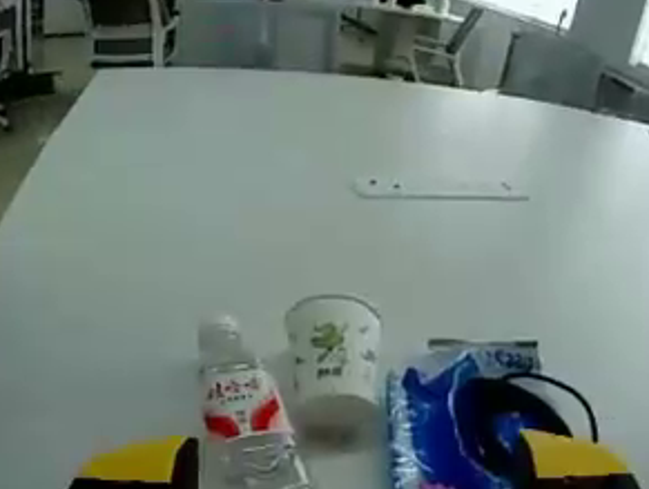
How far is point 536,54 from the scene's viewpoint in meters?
2.12

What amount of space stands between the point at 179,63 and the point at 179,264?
851 millimetres

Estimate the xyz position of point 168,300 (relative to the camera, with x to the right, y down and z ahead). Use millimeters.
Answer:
(-139, 49, 400)

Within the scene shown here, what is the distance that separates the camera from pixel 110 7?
7.111 feet

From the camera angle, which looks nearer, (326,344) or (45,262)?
(326,344)

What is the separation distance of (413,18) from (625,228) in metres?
3.36

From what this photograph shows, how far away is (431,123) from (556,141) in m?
0.33

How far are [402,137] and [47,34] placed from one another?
530.1 cm

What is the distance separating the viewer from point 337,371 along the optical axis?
29.2 centimetres

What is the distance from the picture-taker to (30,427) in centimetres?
26.7

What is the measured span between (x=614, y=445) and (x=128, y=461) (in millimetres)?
381

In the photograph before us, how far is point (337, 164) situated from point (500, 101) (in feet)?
2.46

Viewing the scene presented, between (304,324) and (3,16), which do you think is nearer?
(304,324)

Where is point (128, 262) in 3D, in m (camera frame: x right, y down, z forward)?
(-0.192, 0.018, 0.433)

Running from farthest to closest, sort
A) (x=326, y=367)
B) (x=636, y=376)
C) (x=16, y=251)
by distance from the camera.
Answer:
(x=16, y=251), (x=636, y=376), (x=326, y=367)

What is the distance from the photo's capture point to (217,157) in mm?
646

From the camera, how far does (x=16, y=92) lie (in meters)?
2.75

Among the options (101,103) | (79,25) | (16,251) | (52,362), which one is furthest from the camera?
(79,25)

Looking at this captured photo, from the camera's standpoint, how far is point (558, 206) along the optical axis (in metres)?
0.68

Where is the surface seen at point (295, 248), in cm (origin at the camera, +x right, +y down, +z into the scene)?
(-3.0, 0.5, 49.2)

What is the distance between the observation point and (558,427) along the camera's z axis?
1.031 ft

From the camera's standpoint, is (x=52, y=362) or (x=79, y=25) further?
(x=79, y=25)

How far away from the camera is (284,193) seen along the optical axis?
1.927 ft
